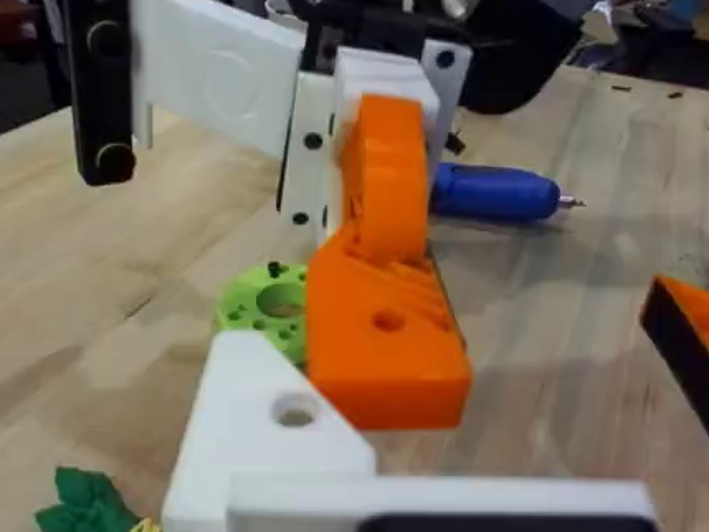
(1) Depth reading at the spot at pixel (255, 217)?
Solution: 53.2 cm.
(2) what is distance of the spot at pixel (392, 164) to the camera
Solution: 17.4 cm.
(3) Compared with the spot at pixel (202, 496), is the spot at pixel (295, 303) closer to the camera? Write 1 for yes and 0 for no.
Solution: 0
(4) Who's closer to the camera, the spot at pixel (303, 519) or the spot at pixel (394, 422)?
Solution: The spot at pixel (303, 519).
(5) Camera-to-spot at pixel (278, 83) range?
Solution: 27.0 cm.
